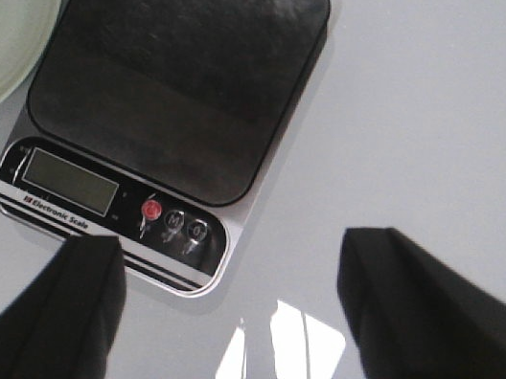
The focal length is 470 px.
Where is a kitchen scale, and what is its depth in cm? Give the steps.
Position in the image: (186, 44)
Endpoints: (47, 48), (275, 145)
Size in pixels = sqrt((275 - 47)^2 + (145 - 48)^2) = 248 px
Physical size: about 13.9 cm
Distance from the camera = focal length * physical size / size in pixels = 470 * 13.9 / 248 = 26.3 cm
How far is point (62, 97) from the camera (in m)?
0.266
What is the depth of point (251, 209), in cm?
27.3
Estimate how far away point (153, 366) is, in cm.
29.7
